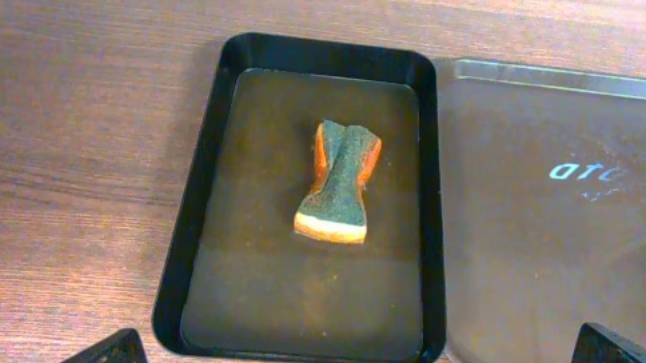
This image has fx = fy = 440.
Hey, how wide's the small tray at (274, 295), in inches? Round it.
8 inches
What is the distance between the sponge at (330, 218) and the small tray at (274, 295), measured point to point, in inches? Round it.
3 inches
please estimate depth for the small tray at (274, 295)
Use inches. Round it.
13 inches
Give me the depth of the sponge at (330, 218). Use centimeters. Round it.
32 centimeters
